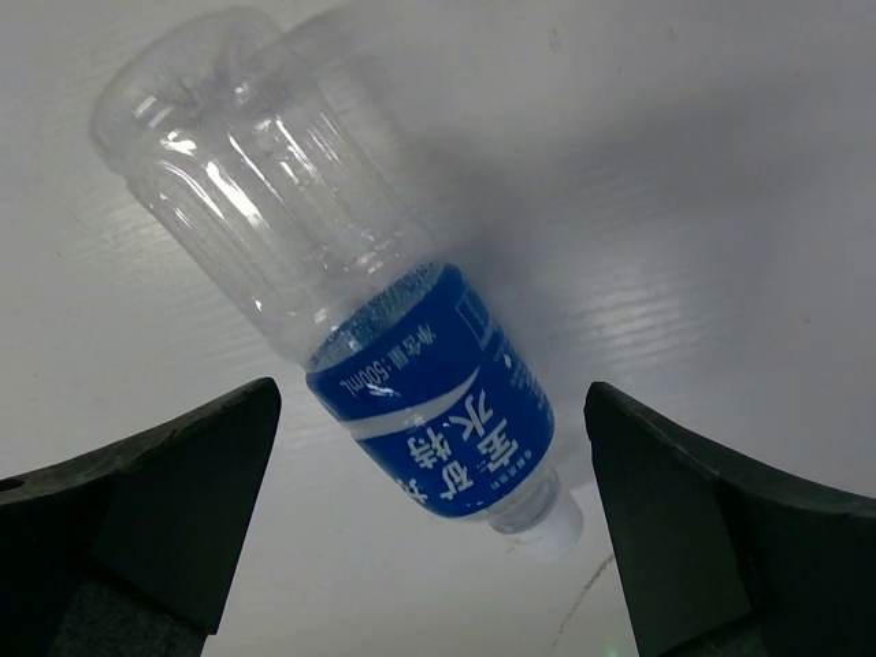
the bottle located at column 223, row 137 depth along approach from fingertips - 9.0 cm.
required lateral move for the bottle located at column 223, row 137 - Left.
